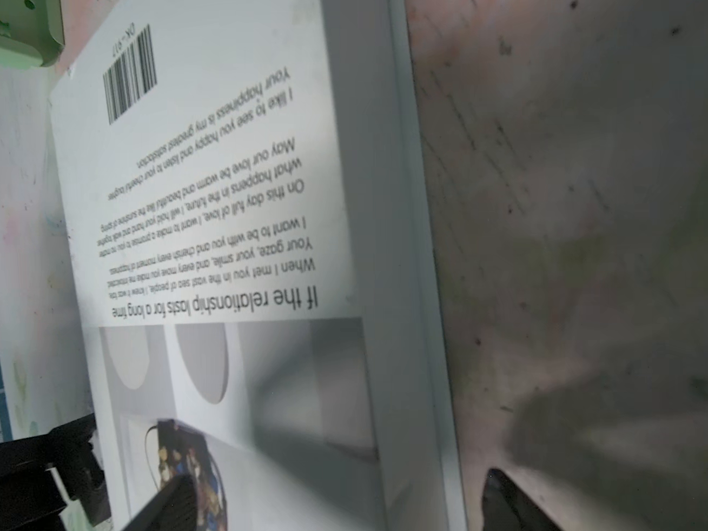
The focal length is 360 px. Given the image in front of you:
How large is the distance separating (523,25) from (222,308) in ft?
0.355

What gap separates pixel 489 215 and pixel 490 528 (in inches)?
2.89

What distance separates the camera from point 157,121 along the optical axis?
0.394ft

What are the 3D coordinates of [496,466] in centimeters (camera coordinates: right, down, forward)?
(4.1, 5.5, 10.8)

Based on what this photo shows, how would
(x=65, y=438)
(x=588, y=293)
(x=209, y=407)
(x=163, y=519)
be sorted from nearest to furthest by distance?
(x=163, y=519) → (x=588, y=293) → (x=209, y=407) → (x=65, y=438)

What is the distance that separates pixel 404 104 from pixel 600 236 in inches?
2.51

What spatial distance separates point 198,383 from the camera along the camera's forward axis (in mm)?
120

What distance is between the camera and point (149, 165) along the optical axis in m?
0.125

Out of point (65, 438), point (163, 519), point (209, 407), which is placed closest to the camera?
point (163, 519)

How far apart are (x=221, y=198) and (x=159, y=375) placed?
7.5 centimetres

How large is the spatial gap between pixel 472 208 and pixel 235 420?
0.093m

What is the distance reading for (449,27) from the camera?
108mm

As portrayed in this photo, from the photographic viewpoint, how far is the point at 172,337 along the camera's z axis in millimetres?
127

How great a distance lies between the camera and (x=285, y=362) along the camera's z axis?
96 millimetres

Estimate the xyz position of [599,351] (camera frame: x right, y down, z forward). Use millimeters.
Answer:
(60, 20, 93)

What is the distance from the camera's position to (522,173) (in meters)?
0.100

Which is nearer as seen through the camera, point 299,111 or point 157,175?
point 299,111

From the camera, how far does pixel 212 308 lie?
111mm

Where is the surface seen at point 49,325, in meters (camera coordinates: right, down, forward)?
(-0.297, 0.055, 0.336)

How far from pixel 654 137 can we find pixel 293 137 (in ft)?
0.261

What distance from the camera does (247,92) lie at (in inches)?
3.73

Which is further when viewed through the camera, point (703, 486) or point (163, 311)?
point (163, 311)

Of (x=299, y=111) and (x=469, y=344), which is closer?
(x=299, y=111)
